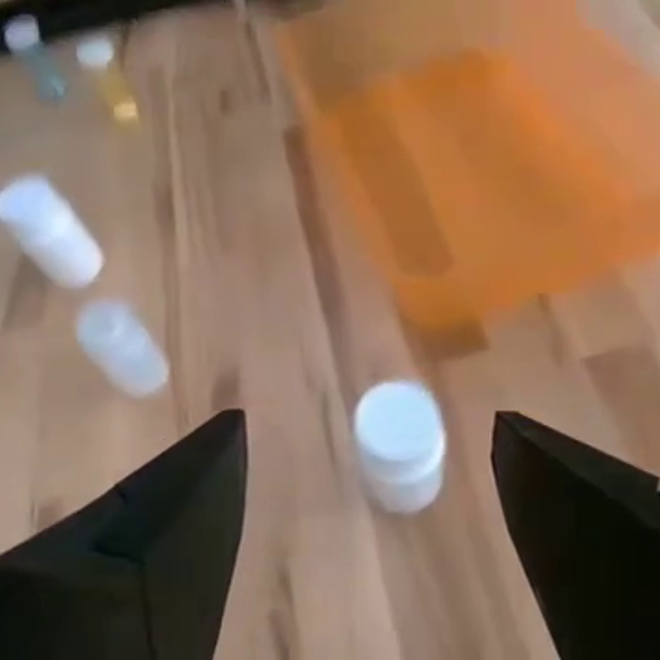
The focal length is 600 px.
Prompt: How long is the bottle at (37, 213) in cm? Return JSON.
Response: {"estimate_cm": 7.6}

Prompt: I'm curious how wide the bottle at (37, 213) is. [cm] Return JSON.
Response: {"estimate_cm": 3.8}

Prompt: Which is nearest the camera out of the bottle at (37, 213) and the cap at (21, 33)? Return JSON.
Response: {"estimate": "bottle"}

Prompt: How far is the cap at (21, 33) located from the bottle at (37, 213) in cm? Return JSON.
Response: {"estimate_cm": 23.2}

